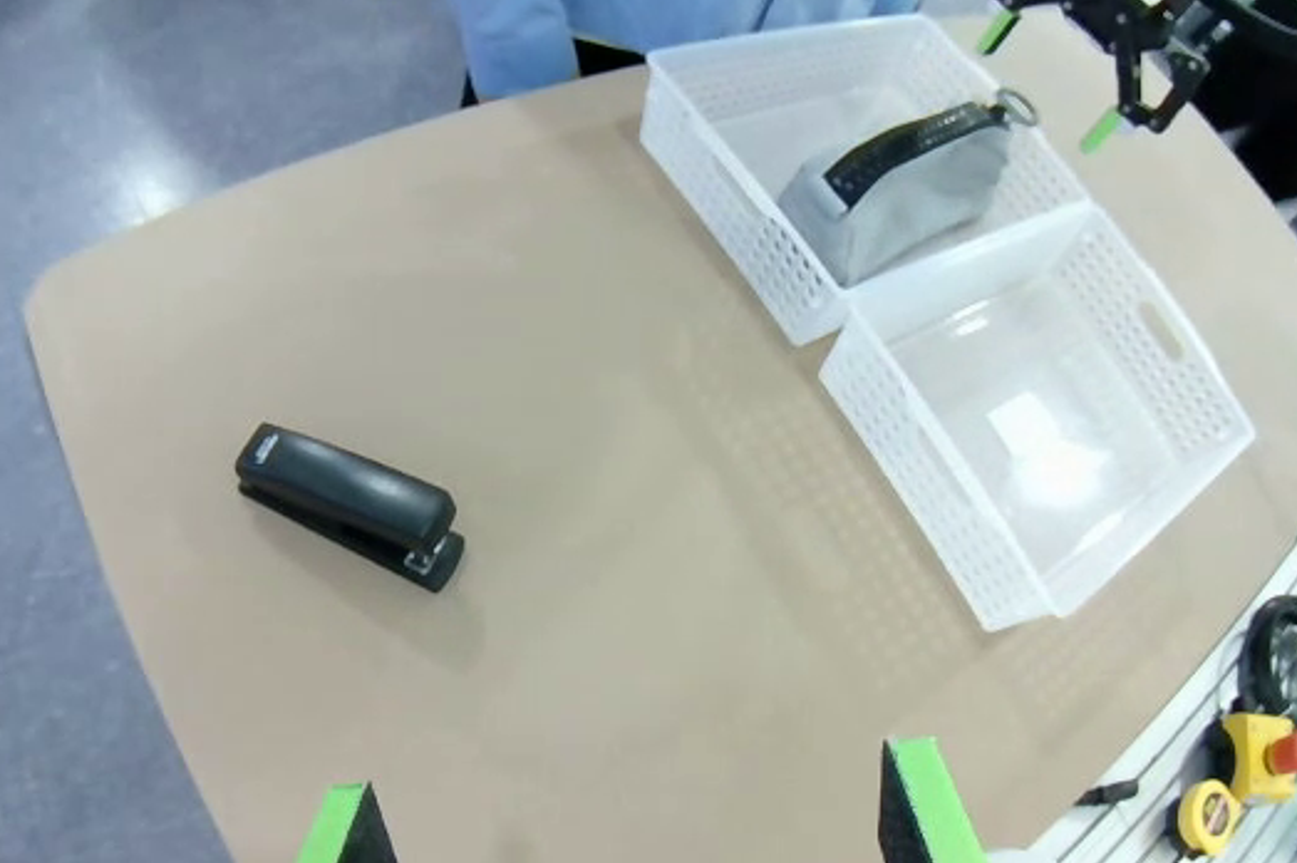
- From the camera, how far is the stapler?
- Around 16.0 in.
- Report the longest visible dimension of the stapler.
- Somewhere around 4.8 in.
